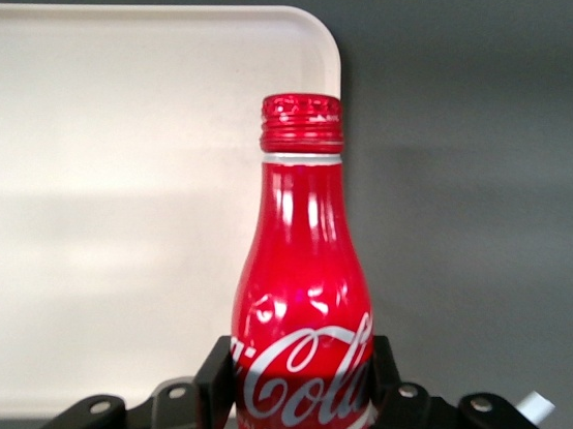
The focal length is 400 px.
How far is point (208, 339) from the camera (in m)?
0.284
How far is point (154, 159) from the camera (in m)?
0.262
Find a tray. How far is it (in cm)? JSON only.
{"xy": [124, 155], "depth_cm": 26.1}
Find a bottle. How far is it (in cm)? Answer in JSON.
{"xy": [301, 322], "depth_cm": 11.7}
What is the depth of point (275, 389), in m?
0.120
